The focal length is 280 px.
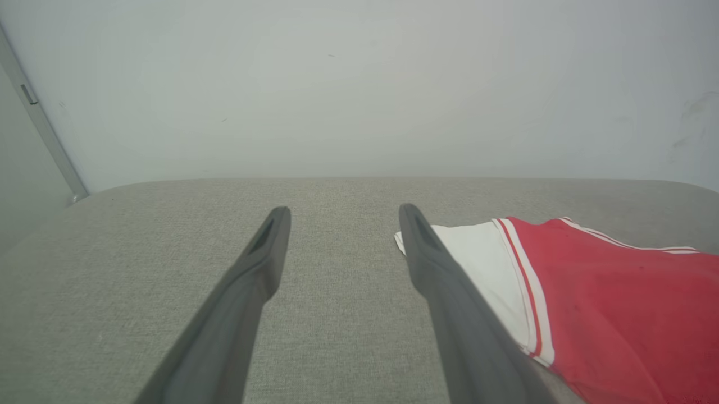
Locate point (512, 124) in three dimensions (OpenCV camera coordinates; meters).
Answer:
(0.324, -0.147, 0.570)

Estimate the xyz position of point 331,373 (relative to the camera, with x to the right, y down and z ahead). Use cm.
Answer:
(-1.7, 11.9, 18.1)

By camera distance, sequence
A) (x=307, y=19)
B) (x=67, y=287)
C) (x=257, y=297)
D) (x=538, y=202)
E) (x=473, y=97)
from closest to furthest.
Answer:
(x=257, y=297)
(x=67, y=287)
(x=538, y=202)
(x=307, y=19)
(x=473, y=97)

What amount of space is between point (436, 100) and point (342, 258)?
1.315 feet

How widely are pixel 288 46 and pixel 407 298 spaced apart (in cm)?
44.9

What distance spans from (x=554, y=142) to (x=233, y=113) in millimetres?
681

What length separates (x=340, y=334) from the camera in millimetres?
203

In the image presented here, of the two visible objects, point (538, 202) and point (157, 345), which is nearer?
point (157, 345)

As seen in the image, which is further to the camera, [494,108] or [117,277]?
[494,108]

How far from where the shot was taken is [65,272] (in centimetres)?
24.7

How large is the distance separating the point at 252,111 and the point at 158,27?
0.194 metres

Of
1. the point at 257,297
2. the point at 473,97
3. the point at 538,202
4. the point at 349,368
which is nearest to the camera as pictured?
the point at 257,297

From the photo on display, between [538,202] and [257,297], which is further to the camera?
[538,202]

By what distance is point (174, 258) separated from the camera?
263 millimetres

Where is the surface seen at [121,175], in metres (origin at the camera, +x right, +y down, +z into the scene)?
(-0.508, -0.041, 0.578)

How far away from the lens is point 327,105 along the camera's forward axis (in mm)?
526

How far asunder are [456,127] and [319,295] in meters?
0.466

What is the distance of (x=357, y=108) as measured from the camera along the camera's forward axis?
53.3 cm

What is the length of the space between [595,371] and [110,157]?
31.26 inches

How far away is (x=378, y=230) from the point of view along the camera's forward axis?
0.999ft

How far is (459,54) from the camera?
1.623 ft

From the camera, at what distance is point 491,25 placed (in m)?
0.473

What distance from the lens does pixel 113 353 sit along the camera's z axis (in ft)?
0.613
